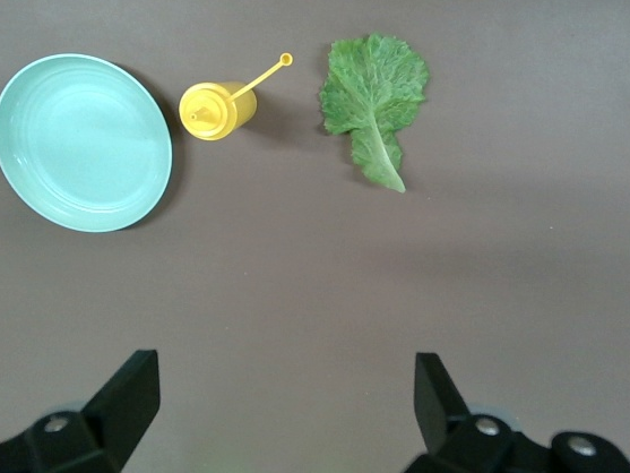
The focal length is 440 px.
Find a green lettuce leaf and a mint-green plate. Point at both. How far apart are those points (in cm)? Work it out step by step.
Green lettuce leaf: pixel (373, 100), depth ≈ 46.9 cm
Mint-green plate: pixel (82, 143), depth ≈ 49.8 cm
Offset across the image ≈ 33.3 cm
Depth offset = 49.8 - 46.9 = 2.9 cm
Straight-line distance = sqrt(offset across the image^2 + depth offset^2) = sqrt(33.3^2 + 2.9^2) = 33.4 cm
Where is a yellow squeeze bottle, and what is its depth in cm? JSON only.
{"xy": [216, 109], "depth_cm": 34.7}
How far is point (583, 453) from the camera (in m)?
0.092
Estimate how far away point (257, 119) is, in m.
0.496
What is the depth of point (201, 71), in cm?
48.2
